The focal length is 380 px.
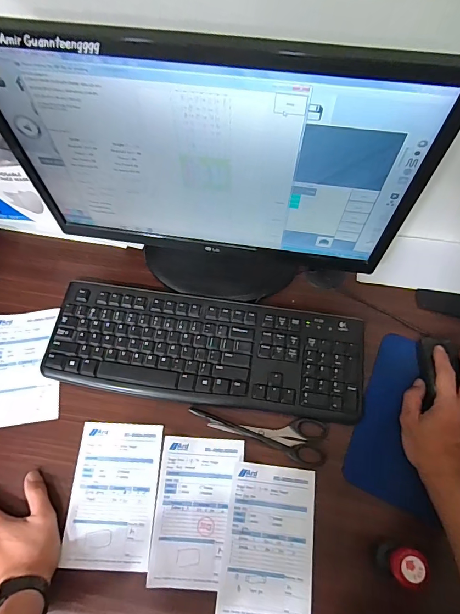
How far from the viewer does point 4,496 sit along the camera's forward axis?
46.5 centimetres

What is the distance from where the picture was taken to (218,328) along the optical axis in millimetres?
538

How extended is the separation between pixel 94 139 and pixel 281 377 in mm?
361

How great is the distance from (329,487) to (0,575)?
384 millimetres

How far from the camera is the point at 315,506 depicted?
0.462 metres

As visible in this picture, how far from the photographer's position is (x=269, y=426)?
496 millimetres

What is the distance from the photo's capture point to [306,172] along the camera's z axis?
1.245ft

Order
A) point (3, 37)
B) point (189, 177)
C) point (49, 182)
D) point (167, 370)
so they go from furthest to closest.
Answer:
point (167, 370)
point (49, 182)
point (189, 177)
point (3, 37)

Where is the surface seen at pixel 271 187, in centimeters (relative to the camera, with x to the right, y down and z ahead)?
(4.5, -12.8, 40.5)

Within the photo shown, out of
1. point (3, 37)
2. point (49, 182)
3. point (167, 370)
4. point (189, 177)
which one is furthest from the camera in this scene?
point (167, 370)

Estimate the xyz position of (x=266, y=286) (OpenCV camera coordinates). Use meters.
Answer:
(0.055, -0.030, 0.572)

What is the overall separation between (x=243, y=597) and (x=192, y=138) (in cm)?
49.9

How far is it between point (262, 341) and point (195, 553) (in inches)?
10.71

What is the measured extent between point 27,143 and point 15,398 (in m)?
0.333

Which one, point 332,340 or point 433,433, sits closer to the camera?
point 433,433

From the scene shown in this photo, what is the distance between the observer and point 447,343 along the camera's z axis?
1.709 feet

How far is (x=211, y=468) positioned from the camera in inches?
19.00

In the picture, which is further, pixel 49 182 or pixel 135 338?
pixel 135 338

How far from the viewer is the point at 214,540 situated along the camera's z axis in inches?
17.74

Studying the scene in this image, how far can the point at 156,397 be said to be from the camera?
509 millimetres

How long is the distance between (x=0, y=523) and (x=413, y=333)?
58.1 centimetres

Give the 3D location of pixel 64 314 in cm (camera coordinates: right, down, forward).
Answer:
(-24.2, 1.2, 55.1)

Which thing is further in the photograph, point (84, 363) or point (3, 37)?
point (84, 363)
